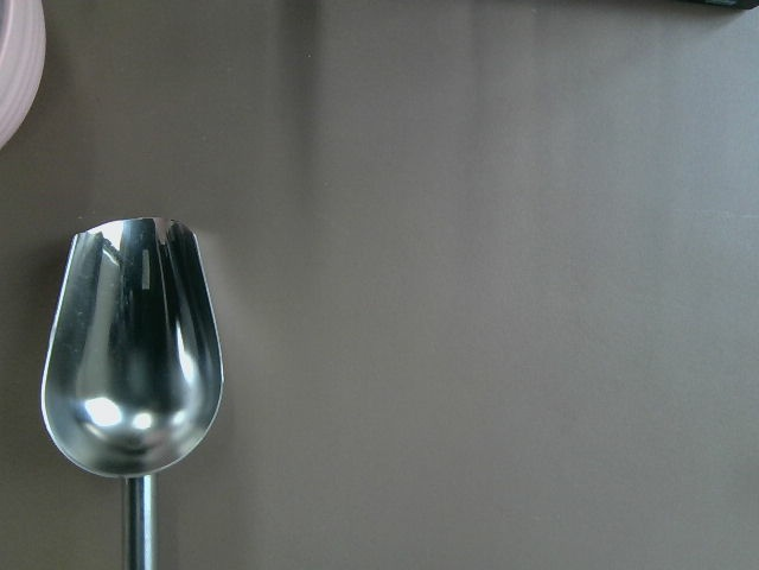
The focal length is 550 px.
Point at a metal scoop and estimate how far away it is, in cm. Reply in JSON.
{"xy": [133, 379], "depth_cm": 31.8}
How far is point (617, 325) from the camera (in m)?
0.379
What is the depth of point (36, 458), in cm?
34.2
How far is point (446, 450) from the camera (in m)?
0.369
